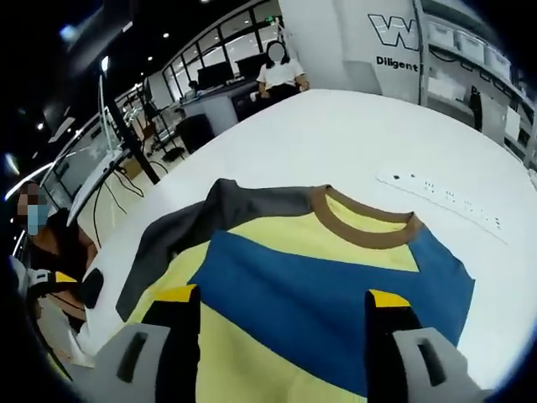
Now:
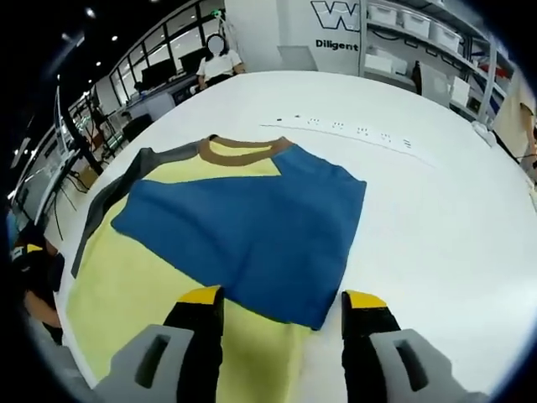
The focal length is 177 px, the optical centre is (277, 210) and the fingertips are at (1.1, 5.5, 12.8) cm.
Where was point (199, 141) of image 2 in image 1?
[307, 189]
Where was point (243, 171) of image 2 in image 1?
[380, 259]
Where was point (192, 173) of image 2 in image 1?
[313, 245]
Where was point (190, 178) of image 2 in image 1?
[311, 254]
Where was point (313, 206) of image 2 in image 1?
[442, 311]
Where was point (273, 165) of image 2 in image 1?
[411, 256]
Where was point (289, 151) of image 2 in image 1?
[422, 235]
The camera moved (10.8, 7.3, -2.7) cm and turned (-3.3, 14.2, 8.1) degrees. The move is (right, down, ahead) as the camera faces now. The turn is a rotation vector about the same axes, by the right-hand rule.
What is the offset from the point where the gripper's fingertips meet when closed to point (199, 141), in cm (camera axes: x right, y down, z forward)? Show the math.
In image 1: (307, 189)
Lens distortion: too large to triangulate
Depth ~ 26.3 cm
Right of the camera ~ -13.3 cm
Down from the camera ~ -11.7 cm
Offset = (right, down, depth) - fingertips = (-13.3, -11.7, 26.3) - (1.1, 5.5, 12.8) = (-14.4, -17.2, 13.5) cm
Between the fingers? no
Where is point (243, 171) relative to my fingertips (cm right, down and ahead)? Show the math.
In image 1: (380, 259)
Lens distortion: too large to triangulate
Depth ~ 20.2 cm
Right of the camera ~ -4.0 cm
Down from the camera ~ -4.6 cm
Offset = (right, down, depth) - fingertips = (-4.0, -4.6, 20.2) - (1.1, 5.5, 12.8) = (-5.1, -10.1, 7.4) cm
Between the fingers? no
